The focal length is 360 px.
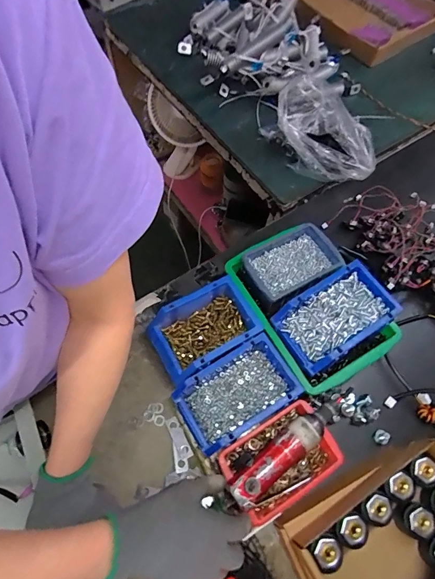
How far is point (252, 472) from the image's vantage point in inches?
17.02

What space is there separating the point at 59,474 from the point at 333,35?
109.8cm

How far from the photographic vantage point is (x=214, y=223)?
116.6 centimetres

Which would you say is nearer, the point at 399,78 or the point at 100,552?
the point at 100,552

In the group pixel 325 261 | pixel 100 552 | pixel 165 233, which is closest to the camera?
pixel 100 552

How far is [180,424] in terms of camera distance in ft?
1.739

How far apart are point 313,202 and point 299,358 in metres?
0.367

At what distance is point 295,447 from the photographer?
444 millimetres

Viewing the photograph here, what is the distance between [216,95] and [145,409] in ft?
2.326

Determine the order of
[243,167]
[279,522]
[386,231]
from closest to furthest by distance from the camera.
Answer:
1. [279,522]
2. [386,231]
3. [243,167]

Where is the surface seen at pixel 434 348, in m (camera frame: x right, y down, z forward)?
(0.373, 0.102, 0.607)

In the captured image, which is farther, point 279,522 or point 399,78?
point 399,78

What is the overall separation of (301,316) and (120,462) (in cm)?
33.5

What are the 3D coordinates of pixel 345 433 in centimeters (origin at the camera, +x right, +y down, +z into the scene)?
(20.3, 22.9, 56.1)

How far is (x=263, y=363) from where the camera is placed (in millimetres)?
532

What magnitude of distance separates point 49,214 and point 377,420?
0.544 m

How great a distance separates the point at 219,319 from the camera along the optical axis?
0.576 metres

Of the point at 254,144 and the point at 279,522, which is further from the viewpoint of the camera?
the point at 254,144

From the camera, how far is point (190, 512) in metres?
0.358

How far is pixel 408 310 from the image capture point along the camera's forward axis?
0.625 m

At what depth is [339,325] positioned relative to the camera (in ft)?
1.648

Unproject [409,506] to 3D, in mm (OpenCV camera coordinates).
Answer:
(234, 264, 429)

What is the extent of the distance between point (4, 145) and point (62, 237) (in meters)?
0.070
